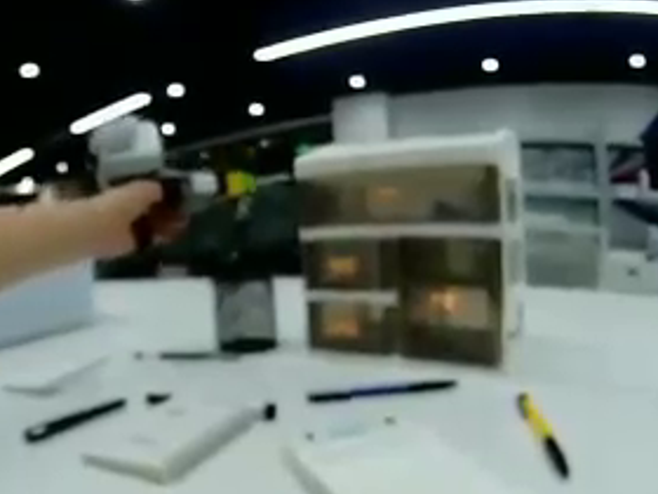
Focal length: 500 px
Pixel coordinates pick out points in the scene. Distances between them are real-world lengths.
Between the point at (x=118, y=452) and the point at (x=628, y=139), the distance is 554.2 cm.
Relative to the camera, the point at (x=325, y=172) sits at a depth of 53.7 cm.
Looking through the camera, the point at (x=457, y=389) is about 42.7 cm away.
The z-distance from the camera to the point at (x=395, y=107) is 575.6 cm.
Between the point at (x=233, y=278) and the point at (x=612, y=24), the one lying at greater depth is the point at (x=612, y=24).
For the point at (x=118, y=452) versus the point at (x=628, y=139), closer to the camera is the point at (x=118, y=452).
